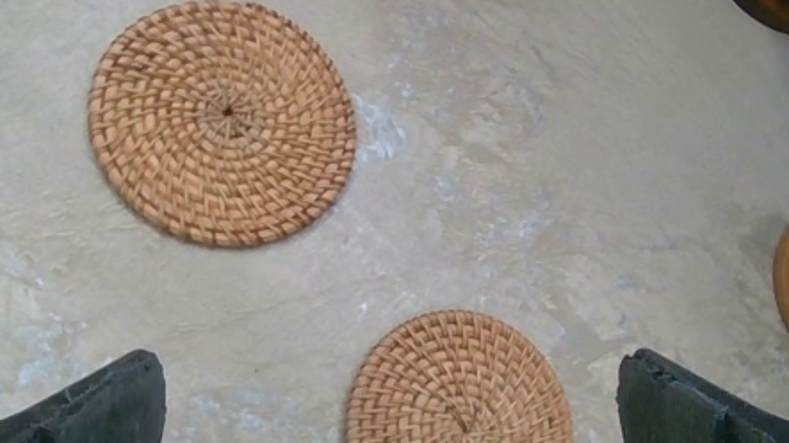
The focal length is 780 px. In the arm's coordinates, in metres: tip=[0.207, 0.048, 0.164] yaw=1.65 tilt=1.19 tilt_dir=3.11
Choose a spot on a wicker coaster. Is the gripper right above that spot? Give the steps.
Wicker coaster: at (225, 132)
Spot straight below the gripper: (280, 433)
Offset right in the picture: about -0.029 m
Offset up in the picture: about 0.118 m
Picture right, in the arm's axes = (cos(yaw), sin(yaw)) = (cos(1.65), sin(1.65)) = (-0.079, 0.997)
Picture up, in the arm's axes = (-sin(yaw), cos(yaw)) = (-0.997, -0.079)
Move = offset right * picture right + offset up * picture up = -0.029 * (-0.079, 0.997) + 0.118 * (-0.997, -0.079) = (-0.115, -0.038) m
Goal = tip + move = (0.207, 0.048) + (-0.115, -0.038) = (0.092, 0.010) m
Distance to move = sqrt((-0.115)^2 + (-0.038)^2) = 0.121 m
Lined up (within 0.02 m)? 0.121 >= 0.02, so no
